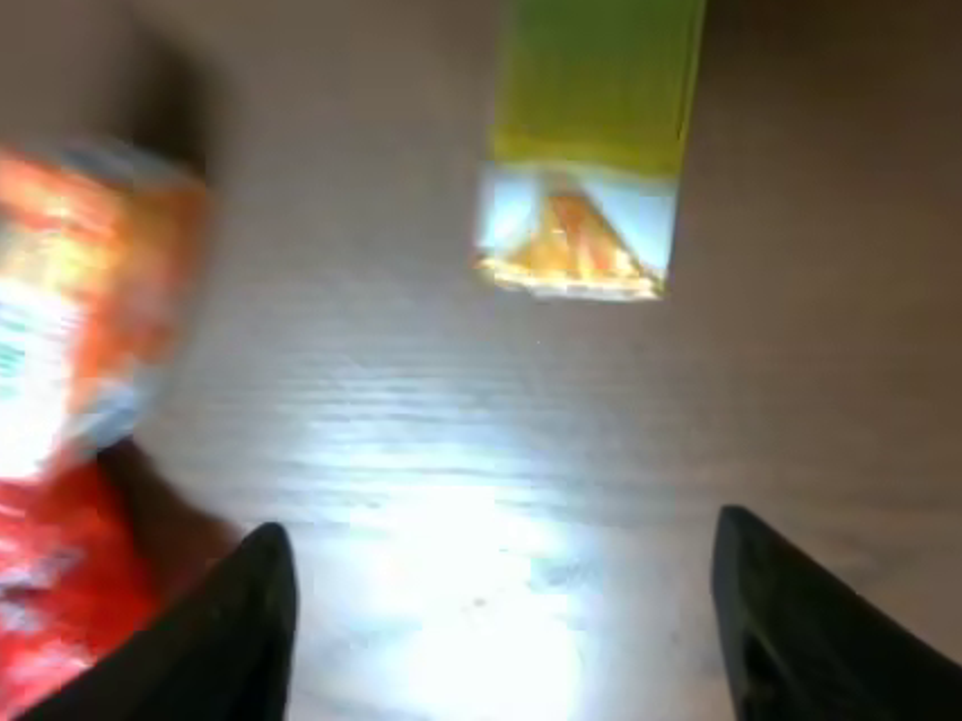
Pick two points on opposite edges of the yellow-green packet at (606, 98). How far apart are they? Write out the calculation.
Actual size: about 3.5 cm
Endpoints: (502, 86), (690, 108)
Apparent size = sqrt((690 - 502)^2 + (108 - 86)^2) = 189 px
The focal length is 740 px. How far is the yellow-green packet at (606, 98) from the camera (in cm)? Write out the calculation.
Depth = focal length * actual size / apparent size = 740 * 3.5 / 189 = 13.7 cm
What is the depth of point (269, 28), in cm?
18.6
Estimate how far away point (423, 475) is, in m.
0.21
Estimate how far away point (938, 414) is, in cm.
20.0
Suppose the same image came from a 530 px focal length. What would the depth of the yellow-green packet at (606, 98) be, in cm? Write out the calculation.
Depth = focal length * actual size / apparent size = 530 * 3.5 / 189 = 9.8 cm
